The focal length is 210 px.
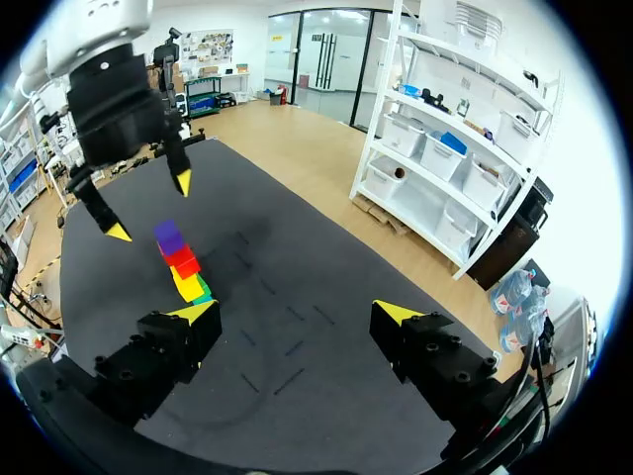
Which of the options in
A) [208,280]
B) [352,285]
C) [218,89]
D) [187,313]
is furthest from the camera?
[218,89]

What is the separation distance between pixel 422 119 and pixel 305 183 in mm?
1192

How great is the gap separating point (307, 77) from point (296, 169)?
2.506 m

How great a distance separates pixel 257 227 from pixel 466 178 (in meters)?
1.292

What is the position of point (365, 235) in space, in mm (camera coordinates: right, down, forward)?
(458, 34, 1488)

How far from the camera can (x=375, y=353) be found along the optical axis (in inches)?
11.09

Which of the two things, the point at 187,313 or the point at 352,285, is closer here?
the point at 187,313

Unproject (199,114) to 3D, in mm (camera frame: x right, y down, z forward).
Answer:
(-1746, -1961, 2821)

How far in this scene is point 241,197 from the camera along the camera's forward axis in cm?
50.0

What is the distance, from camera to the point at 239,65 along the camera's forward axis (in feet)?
9.896

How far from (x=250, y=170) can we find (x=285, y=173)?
1.380 meters

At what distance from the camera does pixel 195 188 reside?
0.506 m

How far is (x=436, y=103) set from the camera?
101.6 centimetres

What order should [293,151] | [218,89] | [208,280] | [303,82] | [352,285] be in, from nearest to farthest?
[208,280] < [352,285] < [293,151] < [218,89] < [303,82]

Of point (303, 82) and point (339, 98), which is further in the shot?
point (303, 82)

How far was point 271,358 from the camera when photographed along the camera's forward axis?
0.264m

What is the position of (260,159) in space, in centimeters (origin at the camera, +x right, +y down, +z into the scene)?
(-43.5, -72.9, 204.7)

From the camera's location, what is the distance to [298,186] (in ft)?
5.895

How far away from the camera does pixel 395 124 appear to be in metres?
1.153

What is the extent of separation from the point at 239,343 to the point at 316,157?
216.7 cm

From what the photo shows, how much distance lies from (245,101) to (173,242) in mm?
4425

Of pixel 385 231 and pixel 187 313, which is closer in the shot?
pixel 187 313

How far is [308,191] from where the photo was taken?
5.805ft
